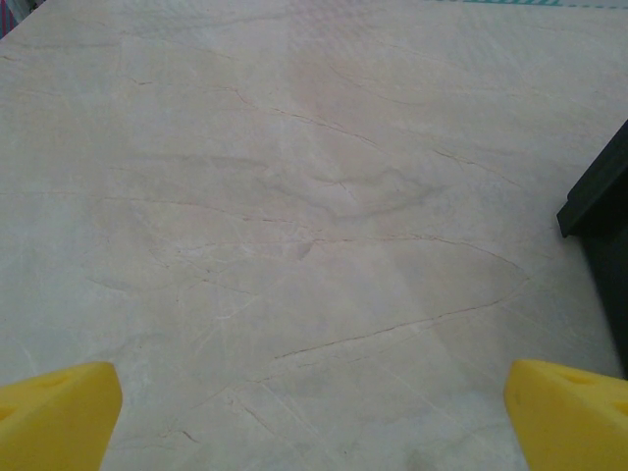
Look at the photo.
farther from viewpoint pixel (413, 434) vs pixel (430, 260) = pixel (430, 260)
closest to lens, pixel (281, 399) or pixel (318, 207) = pixel (281, 399)
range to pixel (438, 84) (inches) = 10
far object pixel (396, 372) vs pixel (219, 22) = pixel (219, 22)
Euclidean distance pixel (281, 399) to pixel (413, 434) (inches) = 2
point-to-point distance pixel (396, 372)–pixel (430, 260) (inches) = 2
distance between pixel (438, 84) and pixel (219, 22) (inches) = 7
